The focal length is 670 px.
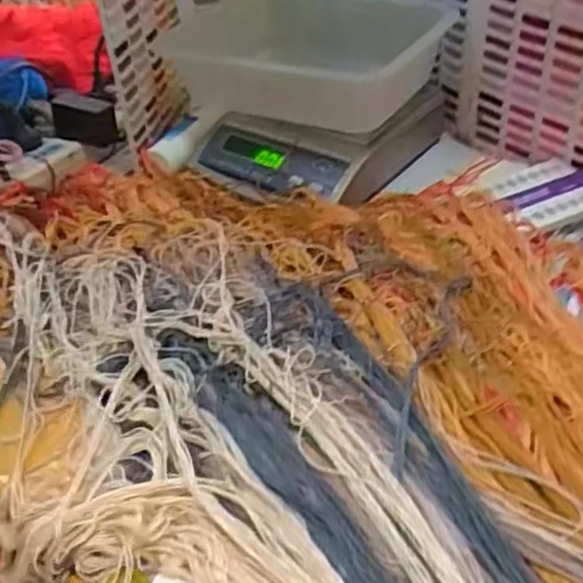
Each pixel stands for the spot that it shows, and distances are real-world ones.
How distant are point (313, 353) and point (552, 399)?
16.3 centimetres

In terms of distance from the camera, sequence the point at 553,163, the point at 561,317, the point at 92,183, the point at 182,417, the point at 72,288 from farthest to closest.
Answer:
the point at 92,183
the point at 553,163
the point at 72,288
the point at 561,317
the point at 182,417

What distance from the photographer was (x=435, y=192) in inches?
25.01

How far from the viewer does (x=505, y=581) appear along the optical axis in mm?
346

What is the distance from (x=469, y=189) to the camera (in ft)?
2.054

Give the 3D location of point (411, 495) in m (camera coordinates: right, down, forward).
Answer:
(0.071, 0.121, 0.390)

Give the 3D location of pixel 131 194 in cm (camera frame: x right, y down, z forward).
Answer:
(-16.3, -9.8, 68.7)

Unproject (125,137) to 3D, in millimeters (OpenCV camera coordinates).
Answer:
(-183, -169, 743)

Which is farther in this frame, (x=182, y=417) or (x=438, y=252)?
(x=438, y=252)

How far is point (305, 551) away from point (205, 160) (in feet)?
1.506

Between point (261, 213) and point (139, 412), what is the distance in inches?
9.71

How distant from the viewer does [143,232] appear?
0.629m

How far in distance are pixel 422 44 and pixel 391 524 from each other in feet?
1.372

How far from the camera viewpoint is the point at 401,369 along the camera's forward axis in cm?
44.9

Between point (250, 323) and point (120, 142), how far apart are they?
0.353m

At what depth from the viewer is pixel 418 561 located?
1.172ft

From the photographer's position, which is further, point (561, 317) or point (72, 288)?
point (72, 288)

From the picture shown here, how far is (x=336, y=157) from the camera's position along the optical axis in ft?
2.109

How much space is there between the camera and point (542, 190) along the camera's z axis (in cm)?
61.3

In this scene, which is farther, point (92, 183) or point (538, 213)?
point (92, 183)

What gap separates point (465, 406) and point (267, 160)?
35.6cm

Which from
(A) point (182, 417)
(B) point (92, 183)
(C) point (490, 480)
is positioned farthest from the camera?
(B) point (92, 183)

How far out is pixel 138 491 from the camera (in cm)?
41.9
